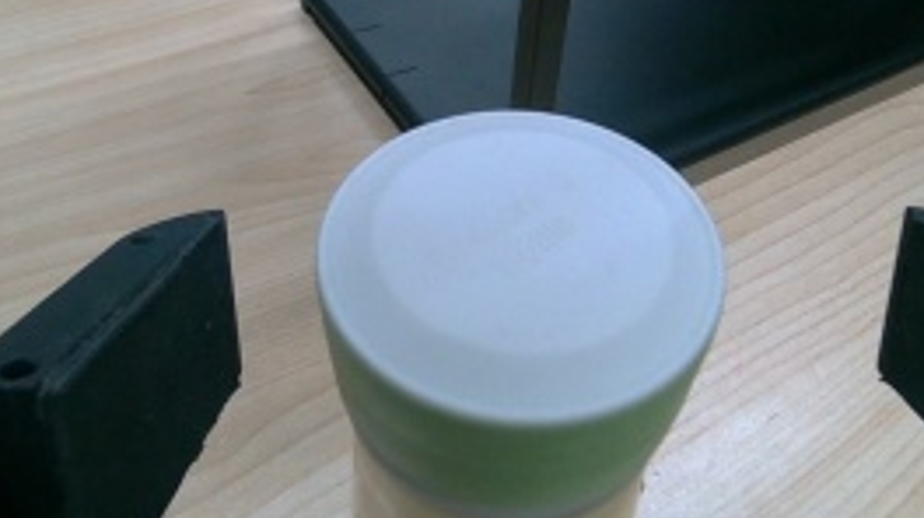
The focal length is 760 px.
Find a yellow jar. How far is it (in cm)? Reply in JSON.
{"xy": [516, 358], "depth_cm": 10.7}
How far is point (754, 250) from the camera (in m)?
0.32
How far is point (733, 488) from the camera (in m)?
0.25
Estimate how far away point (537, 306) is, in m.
0.11
